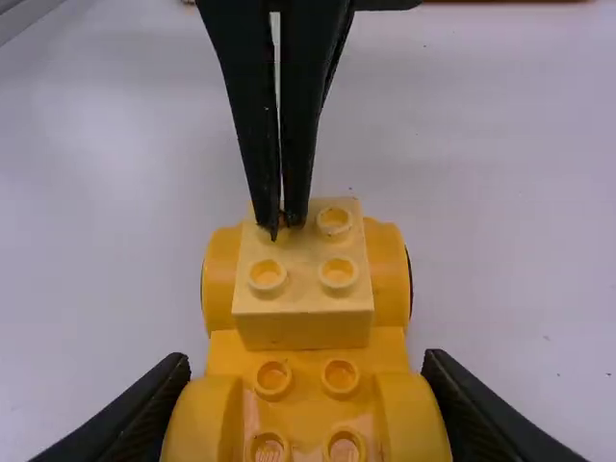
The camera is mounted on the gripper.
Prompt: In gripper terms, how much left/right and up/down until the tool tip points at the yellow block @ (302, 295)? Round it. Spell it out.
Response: Zero inches to the left, one inch up.

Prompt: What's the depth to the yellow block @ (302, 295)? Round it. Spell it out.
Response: Three inches.

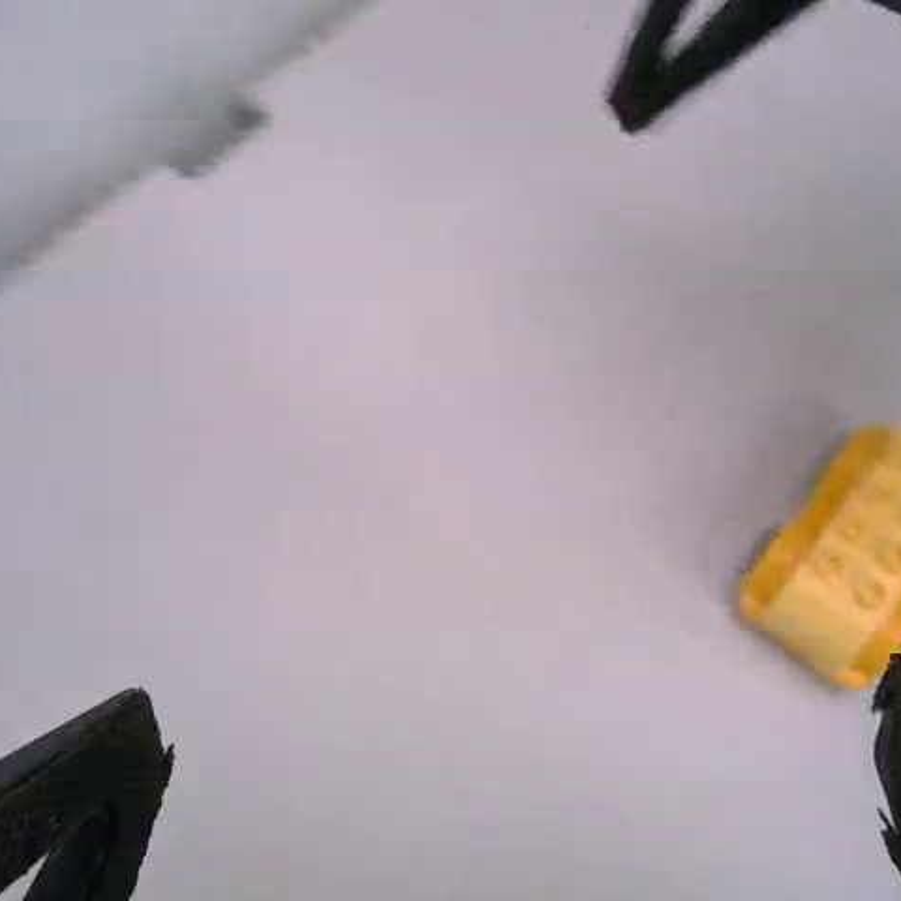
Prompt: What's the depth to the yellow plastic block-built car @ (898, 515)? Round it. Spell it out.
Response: Ten inches.

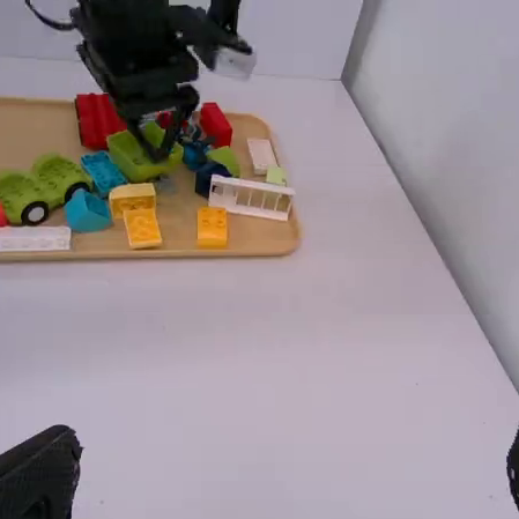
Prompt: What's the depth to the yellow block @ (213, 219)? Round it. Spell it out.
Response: Twenty inches.

